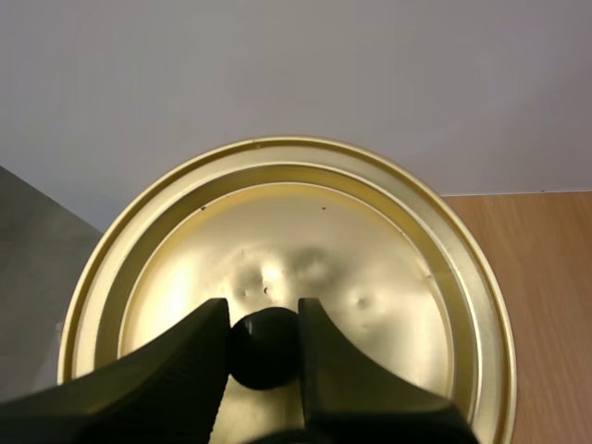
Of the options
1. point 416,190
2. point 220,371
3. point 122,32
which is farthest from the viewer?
point 122,32

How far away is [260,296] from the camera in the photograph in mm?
143

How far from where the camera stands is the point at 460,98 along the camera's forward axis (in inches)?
11.10

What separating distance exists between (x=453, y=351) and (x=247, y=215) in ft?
0.315

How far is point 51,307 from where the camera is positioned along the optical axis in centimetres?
135.7

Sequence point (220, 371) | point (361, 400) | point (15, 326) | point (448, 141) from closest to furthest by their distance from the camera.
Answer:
point (361, 400) → point (220, 371) → point (448, 141) → point (15, 326)

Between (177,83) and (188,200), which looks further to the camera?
(177,83)

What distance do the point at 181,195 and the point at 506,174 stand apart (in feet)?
1.091

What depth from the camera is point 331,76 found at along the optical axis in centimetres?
27.3

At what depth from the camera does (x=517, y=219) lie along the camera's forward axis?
0.370 m

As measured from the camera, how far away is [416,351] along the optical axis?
13.1cm

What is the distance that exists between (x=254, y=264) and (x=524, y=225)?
32.9 cm

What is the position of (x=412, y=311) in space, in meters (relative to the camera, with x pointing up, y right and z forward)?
(-0.034, 0.041, 0.136)

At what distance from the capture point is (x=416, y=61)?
256 millimetres

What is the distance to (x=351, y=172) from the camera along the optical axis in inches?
5.74

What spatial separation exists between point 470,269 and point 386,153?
0.771 ft

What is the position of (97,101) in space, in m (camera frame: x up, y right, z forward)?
(0.105, -0.179, 0.311)

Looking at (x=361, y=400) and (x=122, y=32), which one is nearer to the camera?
(x=361, y=400)

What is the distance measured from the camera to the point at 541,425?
0.920 feet

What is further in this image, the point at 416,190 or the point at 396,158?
the point at 396,158

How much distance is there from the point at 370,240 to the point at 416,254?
1.9cm

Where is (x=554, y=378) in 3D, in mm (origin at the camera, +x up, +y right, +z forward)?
(-130, 208, 294)

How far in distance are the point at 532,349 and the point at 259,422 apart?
284 millimetres
